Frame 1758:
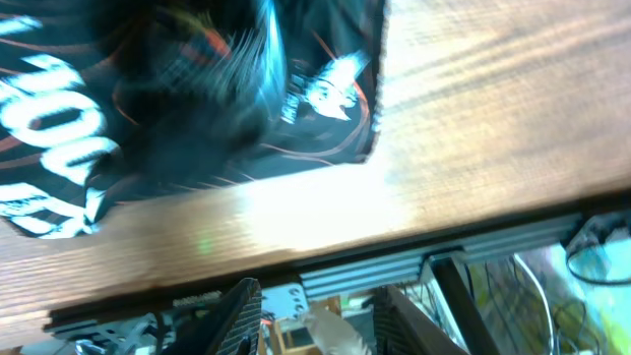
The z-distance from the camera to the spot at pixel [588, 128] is 0.27 meters.
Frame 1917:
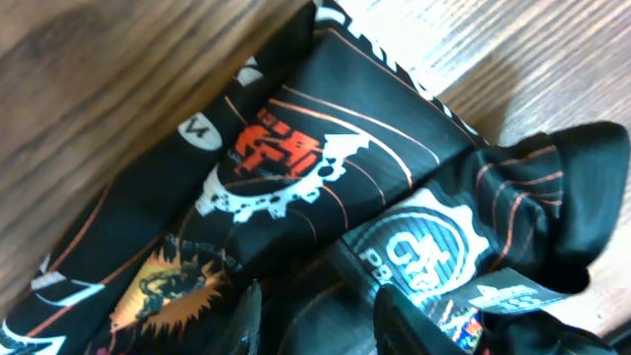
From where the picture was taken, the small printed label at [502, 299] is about 0.11 meters away.
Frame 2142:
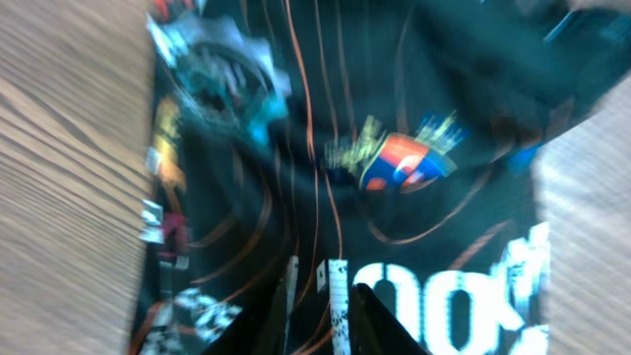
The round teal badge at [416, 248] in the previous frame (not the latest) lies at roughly 0.10 meters from the camera.
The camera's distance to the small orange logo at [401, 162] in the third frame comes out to 0.18 meters.
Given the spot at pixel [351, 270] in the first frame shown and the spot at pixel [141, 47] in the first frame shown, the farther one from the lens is the spot at pixel [351, 270] in the first frame shown.
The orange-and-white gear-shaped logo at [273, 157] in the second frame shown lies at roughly 0.08 meters from the camera.
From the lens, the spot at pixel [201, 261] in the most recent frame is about 0.19 meters away.
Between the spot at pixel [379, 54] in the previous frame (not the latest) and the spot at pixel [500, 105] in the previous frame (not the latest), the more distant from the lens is the spot at pixel [500, 105] in the previous frame (not the latest).
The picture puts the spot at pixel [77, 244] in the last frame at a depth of 0.19 meters.
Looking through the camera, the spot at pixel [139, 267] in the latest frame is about 0.19 meters away.
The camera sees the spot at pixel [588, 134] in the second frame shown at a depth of 0.09 meters.
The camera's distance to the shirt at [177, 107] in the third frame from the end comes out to 0.18 meters.
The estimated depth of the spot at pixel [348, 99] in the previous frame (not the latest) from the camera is 0.08 meters.
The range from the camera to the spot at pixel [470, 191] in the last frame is 0.18 meters.
